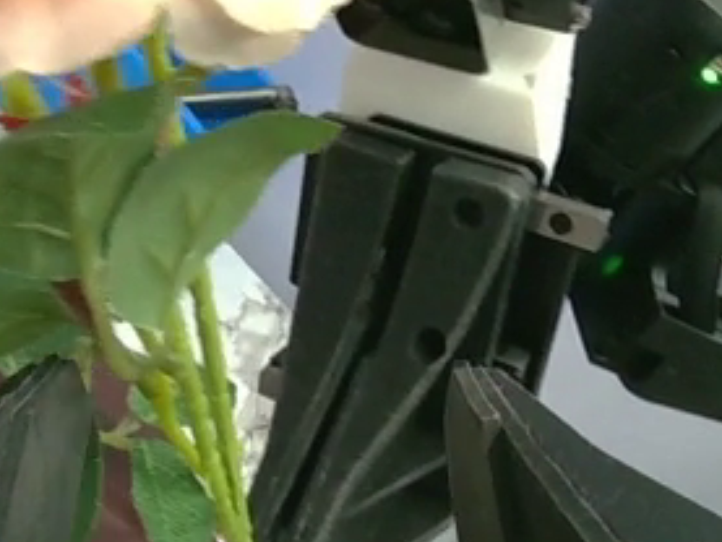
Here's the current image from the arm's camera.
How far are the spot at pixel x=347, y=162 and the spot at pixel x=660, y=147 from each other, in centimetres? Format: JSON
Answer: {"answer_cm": 11.1}
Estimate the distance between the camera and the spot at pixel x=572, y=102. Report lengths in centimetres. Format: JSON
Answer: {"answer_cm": 31.4}
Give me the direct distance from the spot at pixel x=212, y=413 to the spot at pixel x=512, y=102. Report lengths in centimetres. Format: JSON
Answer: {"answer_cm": 11.2}
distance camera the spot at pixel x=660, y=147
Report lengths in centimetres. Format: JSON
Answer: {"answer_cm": 31.0}
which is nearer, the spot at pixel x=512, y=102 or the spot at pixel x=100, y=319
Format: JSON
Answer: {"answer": "spot at pixel x=100, y=319"}
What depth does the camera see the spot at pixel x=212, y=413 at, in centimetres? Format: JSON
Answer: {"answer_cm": 18.7}
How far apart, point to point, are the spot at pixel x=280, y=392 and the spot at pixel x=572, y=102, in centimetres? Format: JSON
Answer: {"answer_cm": 13.3}
